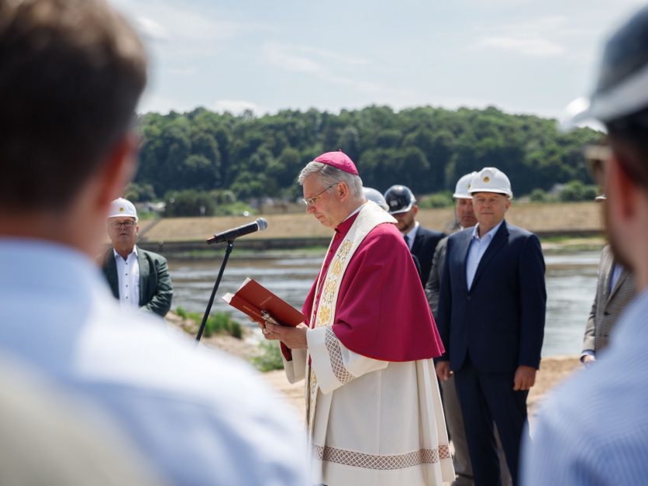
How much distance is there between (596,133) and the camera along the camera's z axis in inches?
71.5

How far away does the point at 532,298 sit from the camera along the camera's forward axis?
18.4ft

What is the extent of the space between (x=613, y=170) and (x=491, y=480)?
5059 mm

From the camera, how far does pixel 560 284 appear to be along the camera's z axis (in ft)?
85.2

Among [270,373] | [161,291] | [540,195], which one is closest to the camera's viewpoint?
[161,291]

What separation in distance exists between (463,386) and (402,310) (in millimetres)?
1441

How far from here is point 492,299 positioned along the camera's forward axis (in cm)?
566

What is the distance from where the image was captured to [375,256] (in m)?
4.70

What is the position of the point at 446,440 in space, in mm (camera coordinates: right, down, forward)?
(735, 1189, 4823)

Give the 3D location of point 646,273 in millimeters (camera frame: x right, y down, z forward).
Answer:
(457, 43, 1133)

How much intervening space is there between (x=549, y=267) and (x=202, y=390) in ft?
109

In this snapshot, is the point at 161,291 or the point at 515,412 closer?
the point at 515,412

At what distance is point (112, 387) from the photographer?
0.88m

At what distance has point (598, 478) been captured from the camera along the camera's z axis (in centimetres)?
102

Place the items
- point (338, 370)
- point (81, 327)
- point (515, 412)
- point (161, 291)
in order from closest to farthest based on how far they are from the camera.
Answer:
point (81, 327) → point (338, 370) → point (515, 412) → point (161, 291)

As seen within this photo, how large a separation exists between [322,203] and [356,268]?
52 cm

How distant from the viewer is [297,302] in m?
21.2

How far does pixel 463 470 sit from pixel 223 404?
6026mm

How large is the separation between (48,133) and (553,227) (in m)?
51.3

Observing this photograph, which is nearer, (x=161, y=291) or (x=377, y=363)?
(x=377, y=363)

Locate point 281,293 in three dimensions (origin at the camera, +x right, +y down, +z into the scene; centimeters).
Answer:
(-127, 152, 2427)

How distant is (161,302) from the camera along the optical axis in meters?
6.76

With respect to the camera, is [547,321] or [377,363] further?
[547,321]
